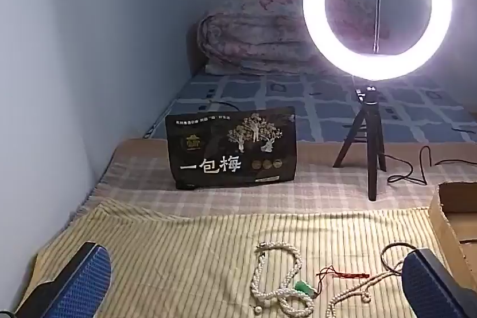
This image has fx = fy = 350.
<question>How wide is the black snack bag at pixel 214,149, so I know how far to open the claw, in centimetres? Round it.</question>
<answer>Approx. 14 centimetres.</answer>
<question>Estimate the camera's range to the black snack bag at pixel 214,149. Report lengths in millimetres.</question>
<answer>Approx. 644 millimetres.</answer>
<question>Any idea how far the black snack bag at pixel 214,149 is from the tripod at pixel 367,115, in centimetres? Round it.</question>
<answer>Approx. 29 centimetres.</answer>
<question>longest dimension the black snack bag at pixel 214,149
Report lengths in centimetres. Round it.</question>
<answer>Approx. 23 centimetres.</answer>
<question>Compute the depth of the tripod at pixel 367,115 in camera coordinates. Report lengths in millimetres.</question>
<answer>Approx. 619 millimetres.</answer>
